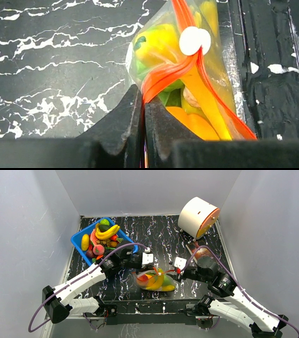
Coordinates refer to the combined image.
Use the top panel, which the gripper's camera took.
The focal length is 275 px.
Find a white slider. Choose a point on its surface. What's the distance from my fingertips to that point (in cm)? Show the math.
Where the fingertips would meet: at (143, 94), depth ~ 14.9 cm
White slider: at (194, 41), depth ~ 15.4 cm
Forward = object depth - fingertip depth = 15.4 - 14.9 = 0.5 cm
Right of the fingertips ~ 2.9 cm
Down from the fingertips ~ -2.9 cm
Distance = sqrt(forward**2 + right**2 + down**2) = sqrt(0.5**2 + 2.9**2 + (-2.9)**2) = 4.1 cm
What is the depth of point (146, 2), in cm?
41.2
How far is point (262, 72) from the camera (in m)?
0.364
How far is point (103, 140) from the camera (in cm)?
7.9
